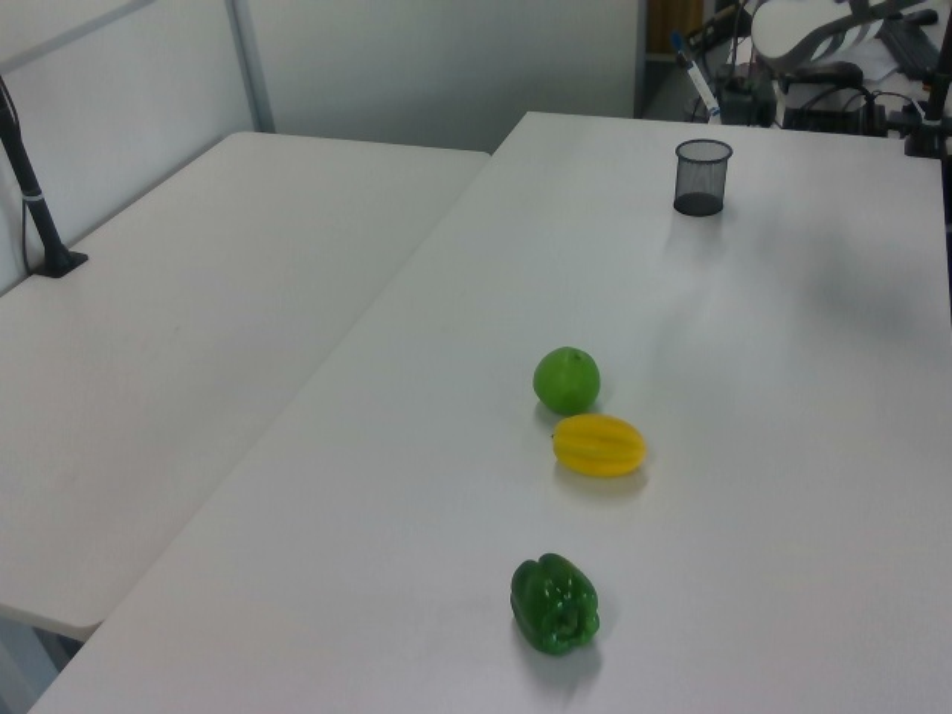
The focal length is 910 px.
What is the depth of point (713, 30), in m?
1.294
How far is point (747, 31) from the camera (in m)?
1.271
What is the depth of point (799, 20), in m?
1.064
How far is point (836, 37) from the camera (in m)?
1.099
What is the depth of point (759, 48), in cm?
112.0
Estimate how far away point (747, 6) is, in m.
1.221
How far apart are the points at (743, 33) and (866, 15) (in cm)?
28.1
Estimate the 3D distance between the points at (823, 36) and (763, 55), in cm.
8.1
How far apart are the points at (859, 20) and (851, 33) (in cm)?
9.9
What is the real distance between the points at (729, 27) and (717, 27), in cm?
1.9
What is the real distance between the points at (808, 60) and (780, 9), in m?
0.073
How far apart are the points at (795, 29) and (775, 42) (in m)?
0.028
